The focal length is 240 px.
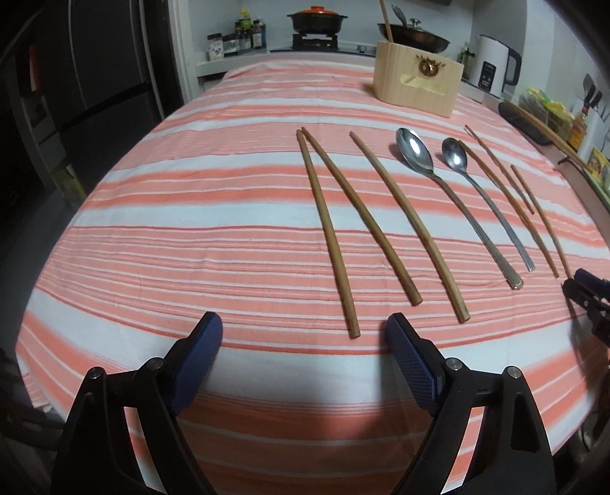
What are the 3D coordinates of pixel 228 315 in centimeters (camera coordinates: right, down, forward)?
(-4.1, 3.5, 12.1)

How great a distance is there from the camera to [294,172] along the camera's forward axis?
0.201 metres

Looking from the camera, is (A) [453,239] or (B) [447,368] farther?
(A) [453,239]

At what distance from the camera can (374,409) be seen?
89 millimetres

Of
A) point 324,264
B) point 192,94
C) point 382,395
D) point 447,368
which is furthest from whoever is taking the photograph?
point 192,94

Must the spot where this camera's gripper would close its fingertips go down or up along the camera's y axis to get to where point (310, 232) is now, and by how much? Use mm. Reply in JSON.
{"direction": "up", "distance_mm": 48}

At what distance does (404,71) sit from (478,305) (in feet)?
1.323

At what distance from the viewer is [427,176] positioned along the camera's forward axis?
0.204m

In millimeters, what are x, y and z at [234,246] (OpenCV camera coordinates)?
(-45, -4, 151)

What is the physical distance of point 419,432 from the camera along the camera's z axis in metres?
0.079

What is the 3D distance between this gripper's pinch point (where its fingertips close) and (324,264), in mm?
33

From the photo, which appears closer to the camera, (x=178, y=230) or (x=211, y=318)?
(x=211, y=318)

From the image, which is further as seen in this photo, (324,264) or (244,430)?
(324,264)

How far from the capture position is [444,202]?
181mm

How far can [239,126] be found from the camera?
27.2 centimetres

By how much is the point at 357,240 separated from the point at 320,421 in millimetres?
112

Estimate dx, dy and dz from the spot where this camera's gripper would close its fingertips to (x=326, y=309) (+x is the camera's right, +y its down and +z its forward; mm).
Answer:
(13, -4, -7)

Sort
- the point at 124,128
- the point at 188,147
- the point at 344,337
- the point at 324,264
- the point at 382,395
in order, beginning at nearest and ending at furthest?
the point at 382,395 < the point at 344,337 < the point at 324,264 < the point at 188,147 < the point at 124,128

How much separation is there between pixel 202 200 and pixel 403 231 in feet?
0.524

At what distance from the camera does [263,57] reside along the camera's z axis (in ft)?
1.820

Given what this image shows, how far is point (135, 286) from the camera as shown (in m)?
0.129

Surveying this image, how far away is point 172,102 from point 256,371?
2.944 feet

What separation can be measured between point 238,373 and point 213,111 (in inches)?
15.08

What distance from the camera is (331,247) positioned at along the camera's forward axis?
14.8 centimetres

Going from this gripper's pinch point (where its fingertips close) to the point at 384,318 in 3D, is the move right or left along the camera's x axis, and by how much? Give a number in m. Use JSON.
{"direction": "right", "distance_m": 0.044}

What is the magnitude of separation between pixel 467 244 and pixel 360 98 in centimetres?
34.1

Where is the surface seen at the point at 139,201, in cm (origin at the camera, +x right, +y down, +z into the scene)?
(-15.8, -4.9, 18.5)
